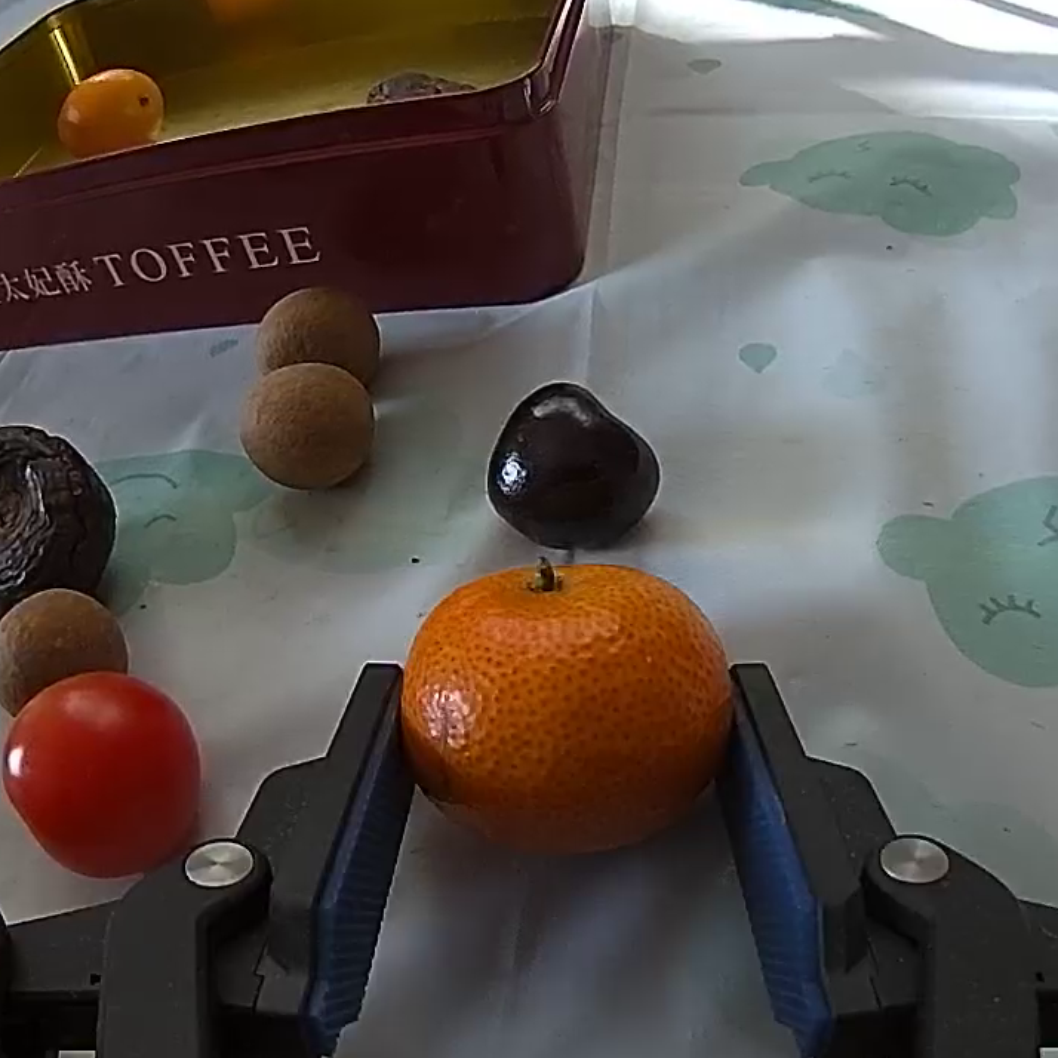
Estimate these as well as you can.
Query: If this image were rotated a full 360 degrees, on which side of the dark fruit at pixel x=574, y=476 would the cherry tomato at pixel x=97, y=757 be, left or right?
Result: Left
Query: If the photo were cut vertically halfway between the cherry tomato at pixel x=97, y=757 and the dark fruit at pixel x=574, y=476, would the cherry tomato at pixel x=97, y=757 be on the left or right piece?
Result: Left
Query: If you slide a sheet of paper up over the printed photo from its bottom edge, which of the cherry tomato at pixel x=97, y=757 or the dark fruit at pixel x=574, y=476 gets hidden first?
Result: The cherry tomato
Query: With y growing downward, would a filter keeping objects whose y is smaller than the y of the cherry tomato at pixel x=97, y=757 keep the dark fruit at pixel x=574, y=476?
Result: Yes
